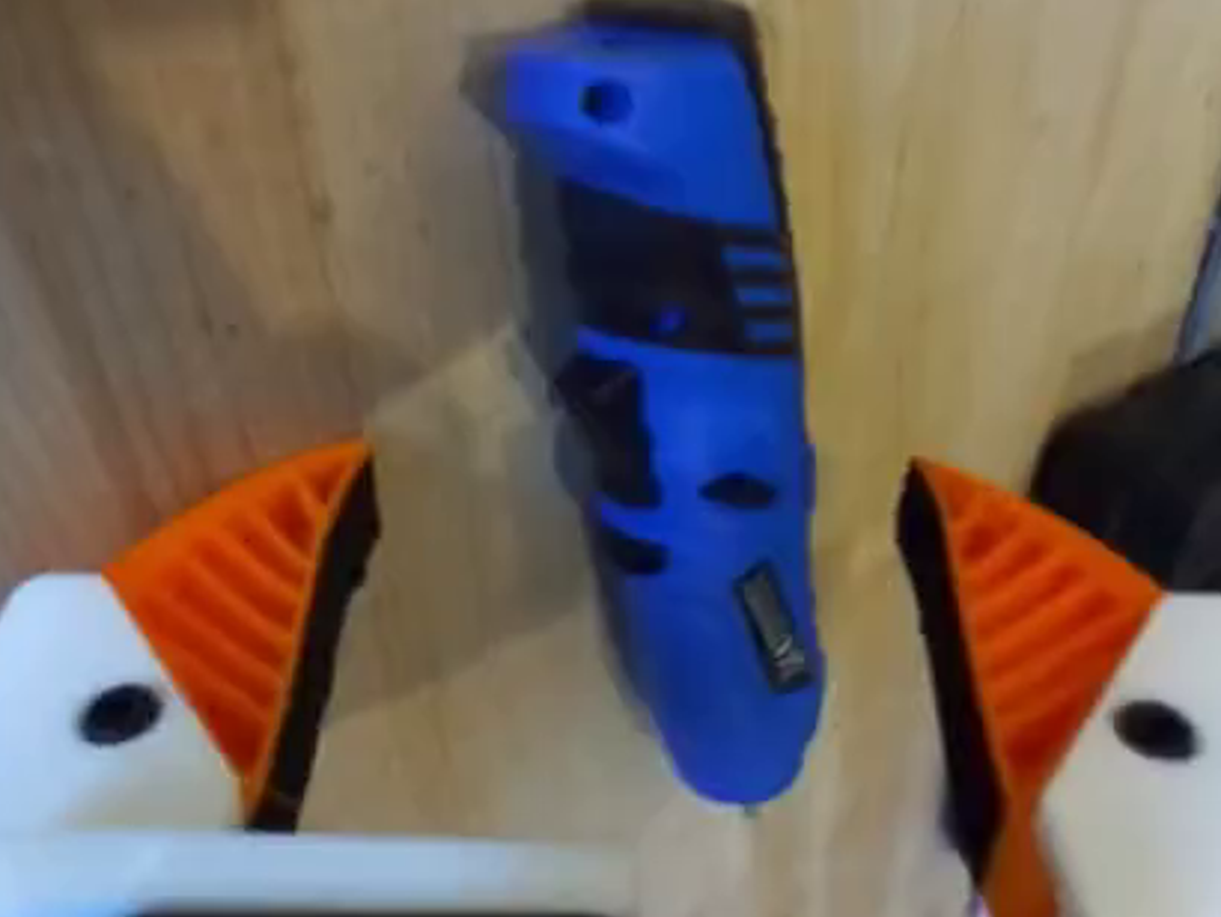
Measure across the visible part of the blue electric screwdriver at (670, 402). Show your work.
True span ≈ 4.3 cm
Edges: (573, 419), (799, 380)
Span in the image = √((799 − 573)² + (419 − 380)²) = 229 px
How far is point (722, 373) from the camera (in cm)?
19.4
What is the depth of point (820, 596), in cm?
32.9
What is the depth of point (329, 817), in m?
0.239
